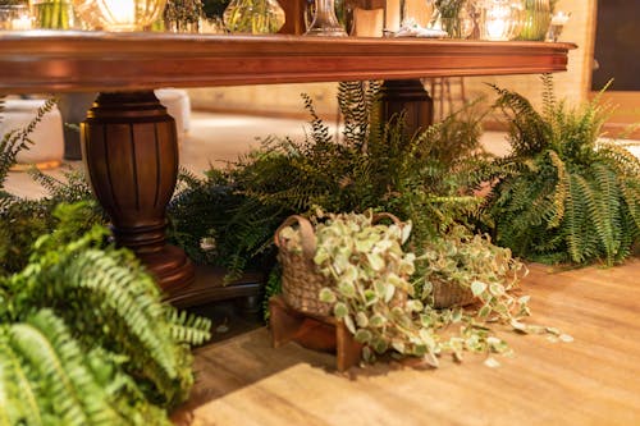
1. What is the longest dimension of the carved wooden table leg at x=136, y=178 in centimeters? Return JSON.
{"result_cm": 51}
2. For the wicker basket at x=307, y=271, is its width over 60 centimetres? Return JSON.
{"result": false}
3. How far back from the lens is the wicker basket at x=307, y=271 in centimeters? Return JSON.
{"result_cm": 241}
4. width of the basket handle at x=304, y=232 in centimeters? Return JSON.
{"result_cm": 10}
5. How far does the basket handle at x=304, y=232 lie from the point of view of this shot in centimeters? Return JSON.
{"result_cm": 240}
